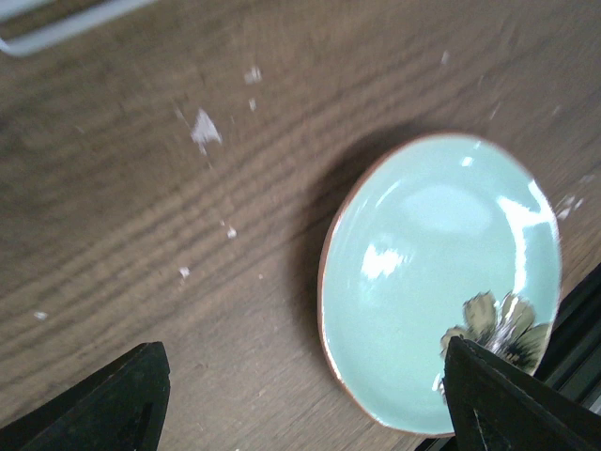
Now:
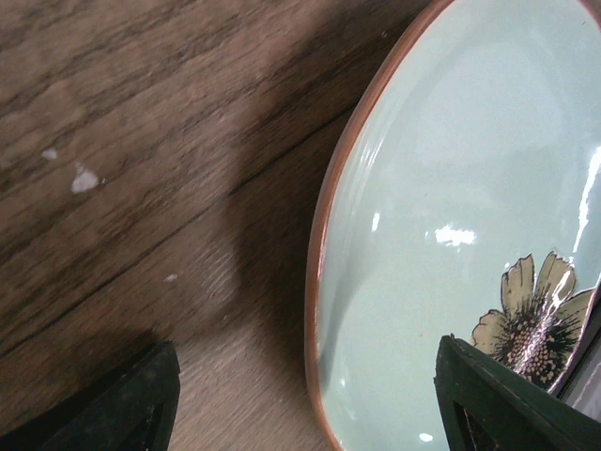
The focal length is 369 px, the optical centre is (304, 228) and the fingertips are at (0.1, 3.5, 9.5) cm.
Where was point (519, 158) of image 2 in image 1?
[466, 231]
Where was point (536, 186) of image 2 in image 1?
[485, 248]
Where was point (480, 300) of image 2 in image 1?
[444, 316]
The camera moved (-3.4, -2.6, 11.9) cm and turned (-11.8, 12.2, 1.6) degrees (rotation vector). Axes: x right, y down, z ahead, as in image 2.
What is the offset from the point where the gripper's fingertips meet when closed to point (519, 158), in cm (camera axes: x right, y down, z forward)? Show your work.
In image 1: (466, 231)
Lens distortion: small
Without the rotation = (466, 231) rotated by (11.8, -12.2, -1.6) degrees = (380, 153)
Shift in x = 380 − 519 = -139 px
Pixels from centre = 380 − 304 = 76 px
Depth = (focal length × move right − pixels from centre × move ahead) ÷ shift = (369 × (-3.4) − 76 × 11.9) ÷ (-139) = (-1254.6 − 904.4) ÷ (-139) = -2159 ÷ (-139) = 15.5 cm
Right of the camera ≈ 9.2 cm
Down from the camera ≈ -3.0 cm
From the fingertips = (right, down, depth) − fingertips = (9.2, -3.0, 15.5) − (0.1, 3.5, 9.5) = (9.1, -6.5, 6.0) cm
Between the fingers? no
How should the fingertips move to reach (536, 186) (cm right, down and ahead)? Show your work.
In image 1: (485, 248)
Lens distortion: small
Without the rotation = (485, 248) rotated by (11.8, -12.2, -1.6) degrees = (396, 169)
Shift in x = 396 − 536 = -140 px
Pixels from centre = 396 − 304 = 92 px
Depth = (focal length × move right − pixels from centre × move ahead) ÷ shift = (369 × (-3.4) − 92 × 11.9) ÷ (-140) = (-1254.6 − 1094.8) ÷ (-140) = -2349.4 ÷ (-140) = 16.8 cm
Right of the camera = (x − centre x) × depth ÷ focal length = (536 − 304) × 16.8 ÷ 369 = 10.6 cm
Down from the camera = (y − centre y) × depth ÷ focal length = (186 − 228) × 16.8 ÷ 369 = -1.9 cm
From the fingertips = (right, down, depth) − fingertips = (10.6, -1.9, 16.8) − (0.1, 3.5, 9.5) = (10.5, -5.4, 7.3) cm
Between the fingers? no
